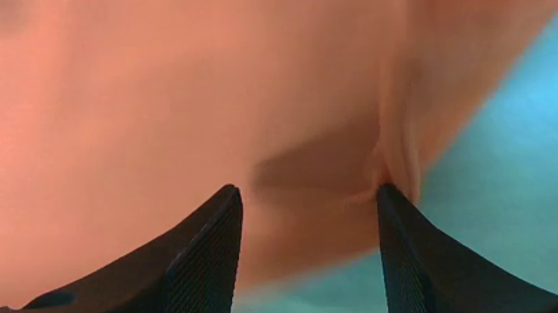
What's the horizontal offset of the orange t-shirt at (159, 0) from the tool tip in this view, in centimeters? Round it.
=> left 4
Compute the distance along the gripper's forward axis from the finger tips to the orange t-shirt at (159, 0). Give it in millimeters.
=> 39
